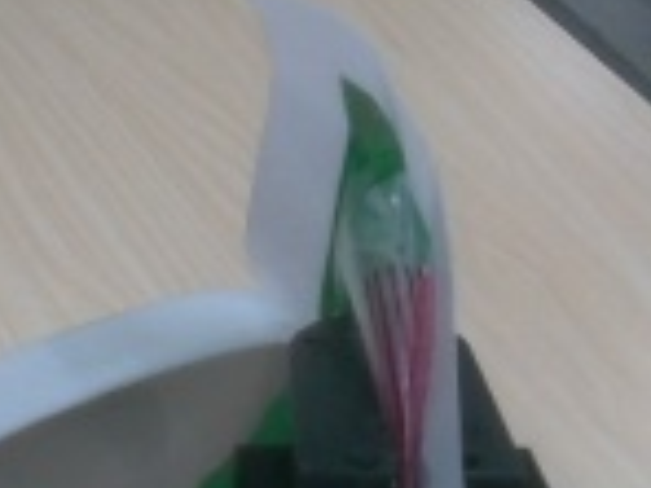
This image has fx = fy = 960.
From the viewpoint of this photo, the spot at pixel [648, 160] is 49.3 centimetres away.
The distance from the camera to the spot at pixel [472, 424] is 8.5 centimetres.
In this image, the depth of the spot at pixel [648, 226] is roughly 45.7 centimetres.
